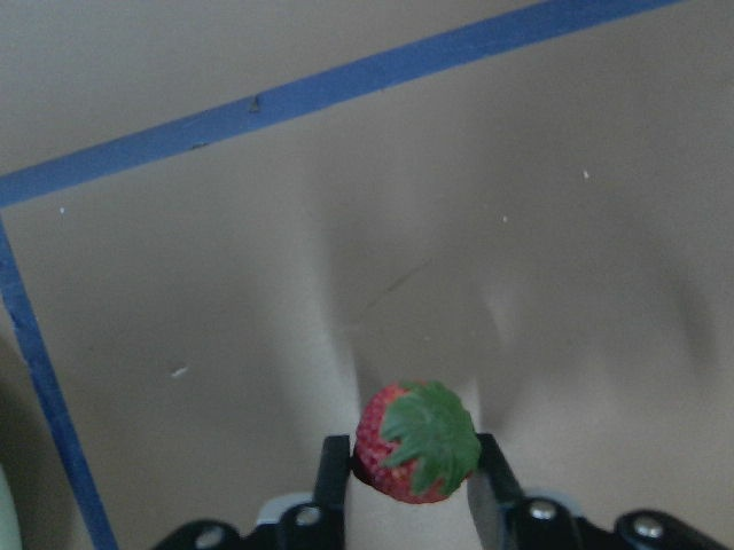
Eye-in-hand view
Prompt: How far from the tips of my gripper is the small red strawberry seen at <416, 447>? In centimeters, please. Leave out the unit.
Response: 3.1

